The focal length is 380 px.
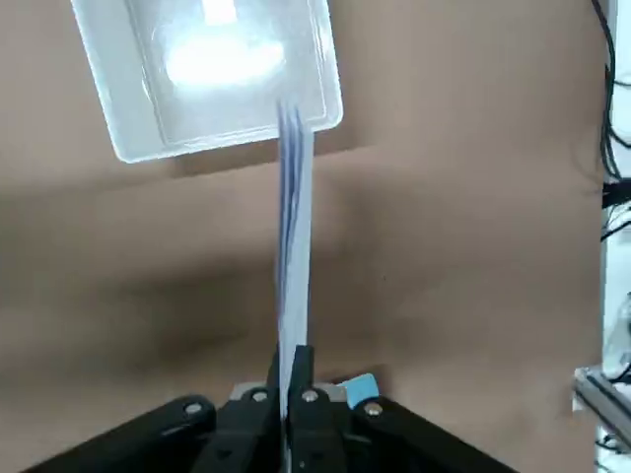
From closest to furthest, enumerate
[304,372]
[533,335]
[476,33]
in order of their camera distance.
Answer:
[304,372] < [476,33] < [533,335]

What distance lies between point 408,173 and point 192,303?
1.154ft

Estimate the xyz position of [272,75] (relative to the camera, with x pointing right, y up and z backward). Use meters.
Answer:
(-0.055, 0.206, -0.470)

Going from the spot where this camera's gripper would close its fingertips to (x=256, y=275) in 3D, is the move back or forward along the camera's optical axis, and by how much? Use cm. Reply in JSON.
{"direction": "forward", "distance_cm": 38.4}

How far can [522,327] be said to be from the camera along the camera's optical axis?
0.555 metres

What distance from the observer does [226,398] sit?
593mm

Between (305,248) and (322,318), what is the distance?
0.423 metres

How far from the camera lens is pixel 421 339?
0.562 meters

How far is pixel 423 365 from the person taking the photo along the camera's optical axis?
1.879 feet

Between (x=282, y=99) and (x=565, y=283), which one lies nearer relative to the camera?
(x=282, y=99)

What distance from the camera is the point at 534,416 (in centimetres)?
59.4

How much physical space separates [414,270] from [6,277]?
58.2cm

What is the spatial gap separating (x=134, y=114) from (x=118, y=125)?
0.138 feet

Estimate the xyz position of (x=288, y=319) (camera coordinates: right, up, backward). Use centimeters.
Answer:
(-1.0, -2.8, -13.6)

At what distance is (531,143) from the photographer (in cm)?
48.9

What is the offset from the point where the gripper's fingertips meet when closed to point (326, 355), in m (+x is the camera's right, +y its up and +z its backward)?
(0.023, -0.118, -0.415)

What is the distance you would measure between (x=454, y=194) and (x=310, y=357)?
424 millimetres

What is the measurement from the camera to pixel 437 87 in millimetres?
473

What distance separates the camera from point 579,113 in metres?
0.479

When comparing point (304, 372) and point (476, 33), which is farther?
point (476, 33)

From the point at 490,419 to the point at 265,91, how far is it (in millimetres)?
588

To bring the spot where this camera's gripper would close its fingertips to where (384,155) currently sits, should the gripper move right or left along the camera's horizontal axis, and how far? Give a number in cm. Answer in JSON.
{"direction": "right", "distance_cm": 9.5}

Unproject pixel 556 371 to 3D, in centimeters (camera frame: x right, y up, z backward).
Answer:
(36.2, -19.7, -57.3)

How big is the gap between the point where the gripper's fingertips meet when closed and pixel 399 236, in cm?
39.0

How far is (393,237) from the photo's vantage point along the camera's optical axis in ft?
1.716

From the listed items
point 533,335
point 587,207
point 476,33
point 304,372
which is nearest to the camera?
point 304,372

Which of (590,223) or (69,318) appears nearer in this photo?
(590,223)
